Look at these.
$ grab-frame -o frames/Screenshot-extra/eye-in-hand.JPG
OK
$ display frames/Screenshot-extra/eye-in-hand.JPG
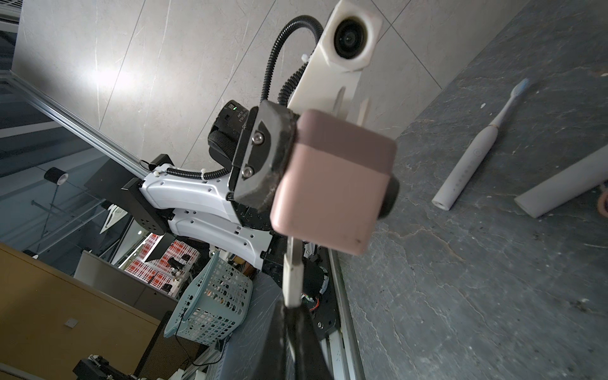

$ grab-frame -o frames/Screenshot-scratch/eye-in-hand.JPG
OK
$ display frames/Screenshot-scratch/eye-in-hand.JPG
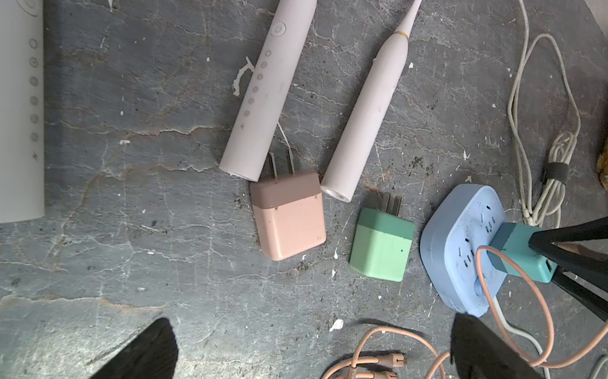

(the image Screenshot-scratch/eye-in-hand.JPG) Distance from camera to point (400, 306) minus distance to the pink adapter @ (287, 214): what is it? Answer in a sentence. It's 0.089 m deeper.
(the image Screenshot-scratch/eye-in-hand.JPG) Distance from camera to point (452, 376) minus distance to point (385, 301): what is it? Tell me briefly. Something like 0.051 m.
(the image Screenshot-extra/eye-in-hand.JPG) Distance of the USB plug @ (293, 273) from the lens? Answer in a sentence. The depth is 0.085 m.
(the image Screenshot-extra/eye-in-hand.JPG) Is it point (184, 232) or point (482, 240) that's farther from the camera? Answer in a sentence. Point (184, 232) is the more distant one.
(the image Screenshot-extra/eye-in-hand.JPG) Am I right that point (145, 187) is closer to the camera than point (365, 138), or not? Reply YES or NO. NO
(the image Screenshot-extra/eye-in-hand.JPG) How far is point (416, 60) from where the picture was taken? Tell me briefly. Close to 0.548 m.
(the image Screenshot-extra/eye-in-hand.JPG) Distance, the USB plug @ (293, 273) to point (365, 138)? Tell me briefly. ~0.056 m
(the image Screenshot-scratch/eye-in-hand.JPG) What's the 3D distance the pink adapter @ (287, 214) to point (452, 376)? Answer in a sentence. It comes to 0.265 m.
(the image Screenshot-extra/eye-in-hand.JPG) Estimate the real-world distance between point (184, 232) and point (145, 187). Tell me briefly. Around 0.100 m, point to point.
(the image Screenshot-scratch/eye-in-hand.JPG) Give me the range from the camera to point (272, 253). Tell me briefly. Approximately 0.192 m.
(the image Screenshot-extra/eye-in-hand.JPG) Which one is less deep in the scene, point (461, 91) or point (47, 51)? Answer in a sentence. Point (461, 91) is the nearer one.
